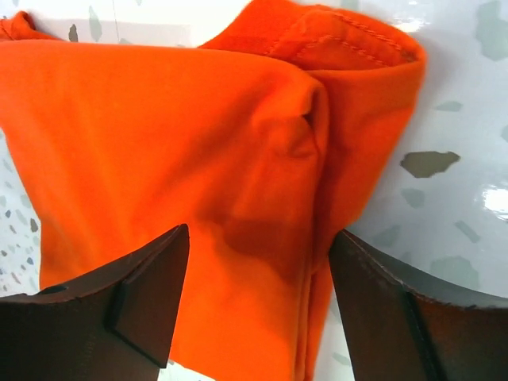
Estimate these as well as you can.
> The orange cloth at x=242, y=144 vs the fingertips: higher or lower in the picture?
higher
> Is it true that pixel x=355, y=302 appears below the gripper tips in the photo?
yes
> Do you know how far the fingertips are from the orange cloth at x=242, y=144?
44 millimeters
